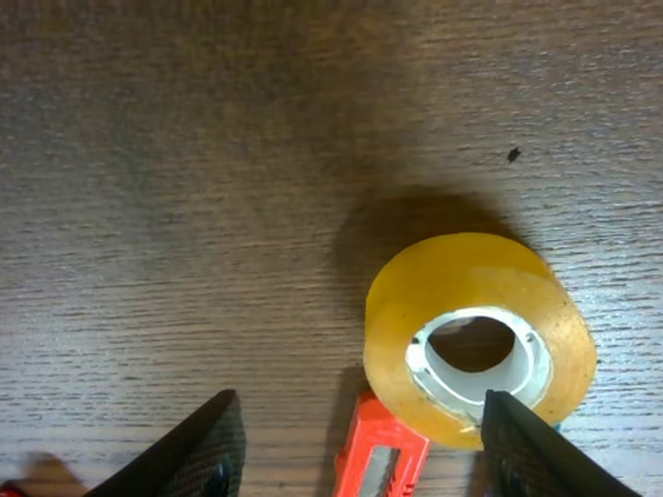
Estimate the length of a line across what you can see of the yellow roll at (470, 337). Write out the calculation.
Physical size ≈ 5.1 cm
Edges: (366, 372), (573, 304)
Size in pixels = √((573 - 366)² + (372 - 304)²) = 218 px
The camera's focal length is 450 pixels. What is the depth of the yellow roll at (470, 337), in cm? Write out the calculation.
Depth = focal length · physical size / size in pixels = 450 · 5.1 / 218 = 10.5 cm
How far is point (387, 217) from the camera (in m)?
0.11
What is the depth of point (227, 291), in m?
0.12
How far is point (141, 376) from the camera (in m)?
0.14
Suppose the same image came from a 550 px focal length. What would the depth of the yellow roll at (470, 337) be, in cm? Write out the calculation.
Depth = focal length · physical size / size in pixels = 550 · 5.1 / 218 = 12.9 cm
